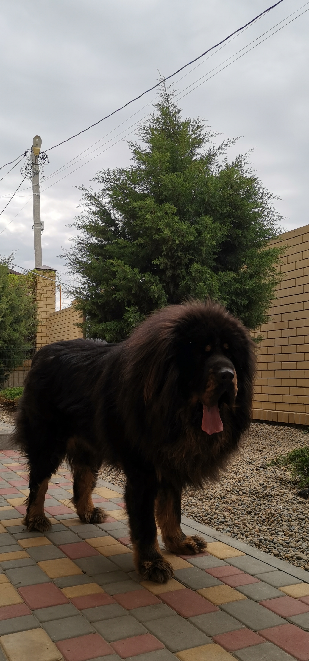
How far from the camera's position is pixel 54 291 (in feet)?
60.8

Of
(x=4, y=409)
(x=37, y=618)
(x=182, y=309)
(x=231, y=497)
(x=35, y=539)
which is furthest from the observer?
(x=4, y=409)

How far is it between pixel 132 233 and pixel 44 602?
21.0 feet

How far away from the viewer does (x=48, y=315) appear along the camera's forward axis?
17686 mm

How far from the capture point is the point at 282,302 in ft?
27.8

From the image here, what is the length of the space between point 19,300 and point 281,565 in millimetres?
14992

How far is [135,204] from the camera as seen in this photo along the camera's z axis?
24.0 feet

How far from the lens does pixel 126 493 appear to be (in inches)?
104

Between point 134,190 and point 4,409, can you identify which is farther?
point 4,409

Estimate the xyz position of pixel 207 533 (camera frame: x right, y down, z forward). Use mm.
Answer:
(357, 1367, 3346)

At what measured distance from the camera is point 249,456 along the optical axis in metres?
6.04

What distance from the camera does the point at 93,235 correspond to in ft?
27.1

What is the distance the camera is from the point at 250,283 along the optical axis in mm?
7516

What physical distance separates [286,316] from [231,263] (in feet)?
4.51

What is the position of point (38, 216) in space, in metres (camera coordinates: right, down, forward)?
(-5.10, -4.97, 22.05)

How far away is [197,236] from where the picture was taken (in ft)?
24.2

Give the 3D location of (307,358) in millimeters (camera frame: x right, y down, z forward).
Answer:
(2415, 443, 7937)

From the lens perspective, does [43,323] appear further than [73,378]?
Yes

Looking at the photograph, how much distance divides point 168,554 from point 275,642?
1.08 metres

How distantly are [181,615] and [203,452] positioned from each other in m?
0.74

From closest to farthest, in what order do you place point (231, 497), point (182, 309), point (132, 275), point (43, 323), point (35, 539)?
point (182, 309), point (35, 539), point (231, 497), point (132, 275), point (43, 323)

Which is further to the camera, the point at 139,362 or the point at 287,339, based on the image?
the point at 287,339

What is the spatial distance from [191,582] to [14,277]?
53.2ft
